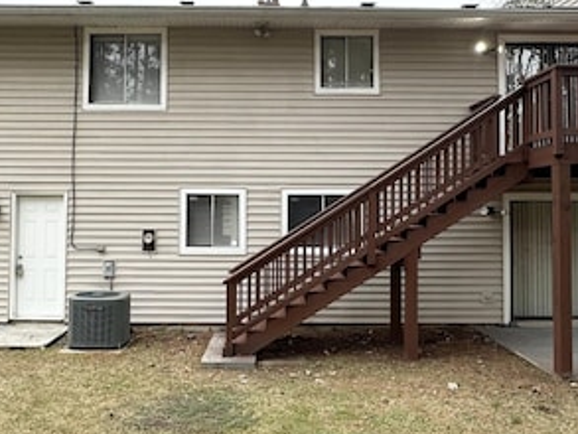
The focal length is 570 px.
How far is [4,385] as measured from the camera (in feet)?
17.9

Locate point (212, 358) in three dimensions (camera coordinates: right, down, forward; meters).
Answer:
(-0.90, 1.59, 6.47)

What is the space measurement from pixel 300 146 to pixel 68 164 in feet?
11.1

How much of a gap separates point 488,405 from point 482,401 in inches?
4.0

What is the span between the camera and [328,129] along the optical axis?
8206mm

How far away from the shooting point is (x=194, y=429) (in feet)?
14.9

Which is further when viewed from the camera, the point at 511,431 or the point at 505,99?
the point at 505,99

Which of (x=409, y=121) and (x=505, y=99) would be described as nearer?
(x=505, y=99)

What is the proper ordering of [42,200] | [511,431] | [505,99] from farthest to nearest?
[42,200]
[505,99]
[511,431]

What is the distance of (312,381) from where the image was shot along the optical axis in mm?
5885

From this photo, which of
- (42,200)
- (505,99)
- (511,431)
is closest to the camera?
(511,431)

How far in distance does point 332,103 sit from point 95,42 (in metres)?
3.55

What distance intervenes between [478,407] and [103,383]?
3.55 metres

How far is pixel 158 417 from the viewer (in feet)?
15.7

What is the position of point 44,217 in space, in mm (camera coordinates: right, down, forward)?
(-3571, 5, 8011)

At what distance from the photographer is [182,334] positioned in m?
7.78

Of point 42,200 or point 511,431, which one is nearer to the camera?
point 511,431

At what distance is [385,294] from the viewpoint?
834 centimetres

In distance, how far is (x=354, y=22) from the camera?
788 cm

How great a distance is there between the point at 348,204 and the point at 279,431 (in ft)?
9.68

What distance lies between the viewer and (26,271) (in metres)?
8.03

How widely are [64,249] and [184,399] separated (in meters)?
3.80

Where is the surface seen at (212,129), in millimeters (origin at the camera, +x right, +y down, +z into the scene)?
(-1134, -1282, 8093)
